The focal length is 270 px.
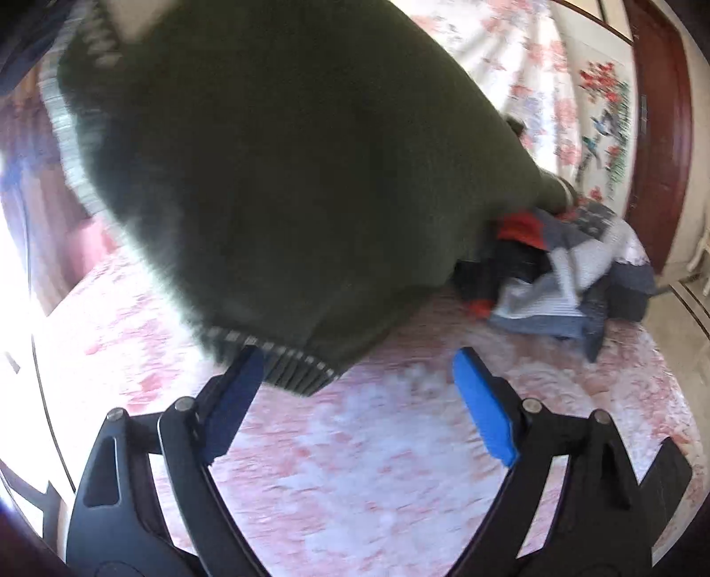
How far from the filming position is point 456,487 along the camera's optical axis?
0.468ft

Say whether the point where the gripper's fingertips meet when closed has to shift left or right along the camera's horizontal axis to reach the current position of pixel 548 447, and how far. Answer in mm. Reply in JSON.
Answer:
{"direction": "right", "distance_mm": 51}

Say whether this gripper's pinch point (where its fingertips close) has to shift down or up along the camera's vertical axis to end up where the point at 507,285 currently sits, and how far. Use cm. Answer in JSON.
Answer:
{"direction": "up", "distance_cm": 2.9}

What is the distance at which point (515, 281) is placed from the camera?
0.252 meters

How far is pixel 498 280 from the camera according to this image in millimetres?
256

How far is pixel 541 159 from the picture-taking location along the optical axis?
2.414 feet

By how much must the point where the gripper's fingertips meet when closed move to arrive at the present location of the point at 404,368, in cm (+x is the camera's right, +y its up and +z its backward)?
(4.2, -4.7, -11.2)

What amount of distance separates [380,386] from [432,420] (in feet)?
0.188

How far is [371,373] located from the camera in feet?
0.793

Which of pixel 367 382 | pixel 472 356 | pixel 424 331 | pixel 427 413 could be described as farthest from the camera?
pixel 424 331

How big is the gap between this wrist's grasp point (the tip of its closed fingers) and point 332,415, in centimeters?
11.4

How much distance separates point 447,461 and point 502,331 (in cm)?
15.0

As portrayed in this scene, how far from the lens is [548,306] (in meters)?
0.224

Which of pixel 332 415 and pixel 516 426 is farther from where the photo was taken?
pixel 332 415

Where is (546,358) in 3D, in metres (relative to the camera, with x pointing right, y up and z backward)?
(0.186, -0.081, -0.217)

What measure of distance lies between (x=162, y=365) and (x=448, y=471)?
325 millimetres

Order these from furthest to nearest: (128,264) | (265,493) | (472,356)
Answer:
(128,264), (265,493), (472,356)

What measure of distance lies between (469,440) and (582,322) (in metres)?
0.158

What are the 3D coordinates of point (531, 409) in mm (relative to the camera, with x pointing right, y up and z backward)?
(55, -42, -67)

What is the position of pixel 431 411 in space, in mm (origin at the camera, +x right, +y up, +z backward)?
(59, -109, -199)

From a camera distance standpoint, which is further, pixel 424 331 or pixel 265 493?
pixel 424 331

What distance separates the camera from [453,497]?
0.137m

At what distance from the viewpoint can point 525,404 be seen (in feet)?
0.228

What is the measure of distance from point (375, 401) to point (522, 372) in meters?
0.140

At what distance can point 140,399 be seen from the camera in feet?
0.699

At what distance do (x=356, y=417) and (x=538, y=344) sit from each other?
0.642 ft

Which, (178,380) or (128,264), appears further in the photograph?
(128,264)
